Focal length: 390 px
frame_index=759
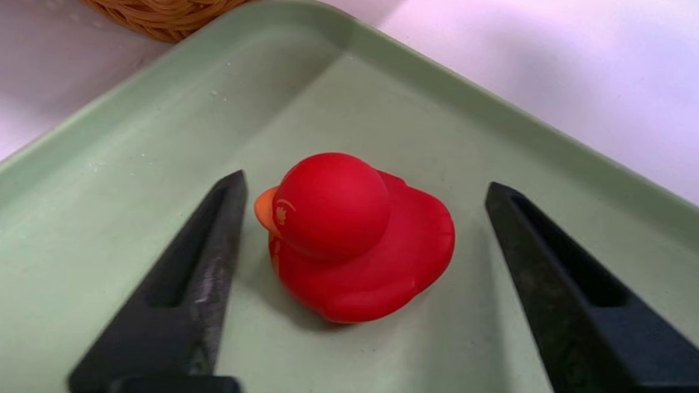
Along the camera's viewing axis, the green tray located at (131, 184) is twelve centimetres out.
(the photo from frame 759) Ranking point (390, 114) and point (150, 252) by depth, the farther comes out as point (390, 114).
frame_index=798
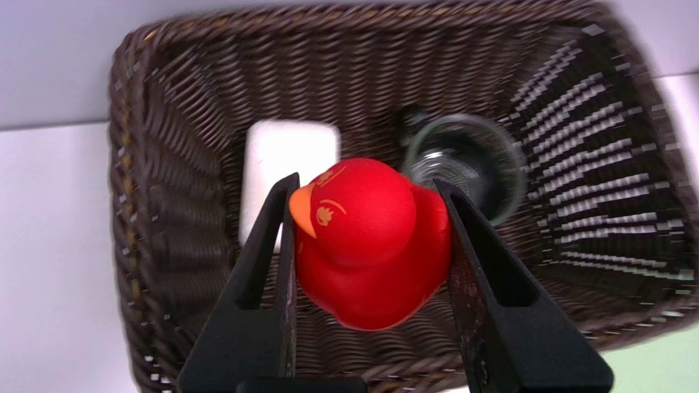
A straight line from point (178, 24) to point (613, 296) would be twenty-nine centimetres long.
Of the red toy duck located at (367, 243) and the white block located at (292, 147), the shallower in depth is the red toy duck.
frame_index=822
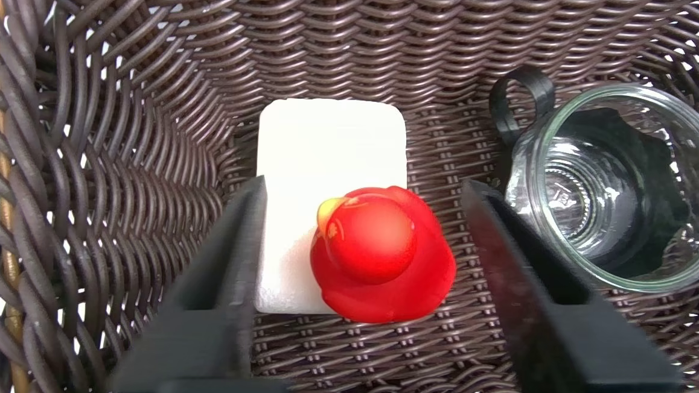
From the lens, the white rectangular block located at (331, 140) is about sixteen centimetres away.
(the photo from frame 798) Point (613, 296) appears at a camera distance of twenty-three centimetres.
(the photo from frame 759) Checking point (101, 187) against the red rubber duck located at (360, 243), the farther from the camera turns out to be point (101, 187).
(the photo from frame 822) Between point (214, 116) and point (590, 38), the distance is seventeen centimetres.
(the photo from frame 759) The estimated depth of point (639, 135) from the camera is seventeen centimetres.
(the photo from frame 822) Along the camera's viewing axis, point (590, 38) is eighteen centimetres out.
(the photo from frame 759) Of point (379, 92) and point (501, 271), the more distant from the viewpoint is point (379, 92).
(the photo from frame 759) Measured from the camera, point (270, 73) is sixteen centimetres away.
